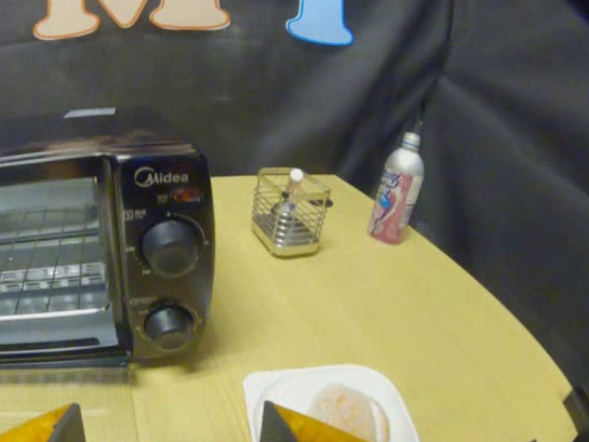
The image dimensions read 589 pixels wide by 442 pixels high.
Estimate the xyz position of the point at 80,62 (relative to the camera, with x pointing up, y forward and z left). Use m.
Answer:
(0.349, 0.491, 0.340)

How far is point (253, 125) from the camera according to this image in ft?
2.320

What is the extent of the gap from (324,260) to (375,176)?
1.744 feet

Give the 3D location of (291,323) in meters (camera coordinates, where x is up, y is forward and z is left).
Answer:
(-0.113, 0.333, 0.000)

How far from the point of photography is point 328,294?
1.283 feet

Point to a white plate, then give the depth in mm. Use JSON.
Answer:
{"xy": [275, 391], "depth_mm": 247}

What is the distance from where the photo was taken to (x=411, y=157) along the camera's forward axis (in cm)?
49.5

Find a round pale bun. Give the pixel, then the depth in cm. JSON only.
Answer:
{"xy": [350, 411], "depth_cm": 23.4}

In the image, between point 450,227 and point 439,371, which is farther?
point 450,227

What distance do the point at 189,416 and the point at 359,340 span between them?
0.187m

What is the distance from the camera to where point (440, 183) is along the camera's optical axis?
915 mm

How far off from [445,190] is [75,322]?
3.019 feet

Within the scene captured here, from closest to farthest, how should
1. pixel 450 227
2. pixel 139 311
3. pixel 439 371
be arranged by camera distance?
pixel 139 311 < pixel 439 371 < pixel 450 227

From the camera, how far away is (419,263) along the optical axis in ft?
1.688

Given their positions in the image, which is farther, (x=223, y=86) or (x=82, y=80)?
(x=223, y=86)

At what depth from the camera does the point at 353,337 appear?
0.336 metres

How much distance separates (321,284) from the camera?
0.405 m

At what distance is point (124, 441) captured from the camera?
0.175 meters

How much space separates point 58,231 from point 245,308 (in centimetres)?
22.8

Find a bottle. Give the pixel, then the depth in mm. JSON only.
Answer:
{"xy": [398, 191], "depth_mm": 513}

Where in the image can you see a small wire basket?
[290, 214]
